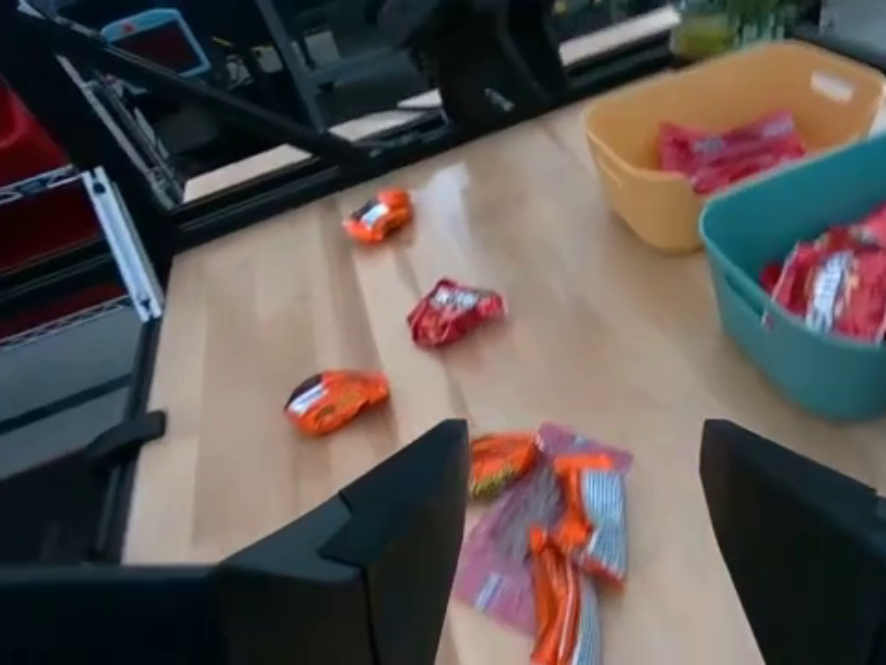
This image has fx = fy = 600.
Question: Would the pinkish packet at (495, 584) need a longer hook than the red packet at (458, 305) to pull it in to the camera?
Answer: No

Question: If you cropped rows off the bottom of the photo one at a time, which of the pinkish packet at (495, 584) or the red packet at (458, 305) would disappear first?
Answer: The pinkish packet

Question: Spin the picture half a turn in its own plane. Which side of the pinkish packet at (495, 584) is the orange packet at (335, 394) on then, left or right?
Answer: Right

Question: Turn the picture a quarter turn counterclockwise: would the orange packet at (335, 394) be above or below the orange candy at (506, 453)?
Answer: Below

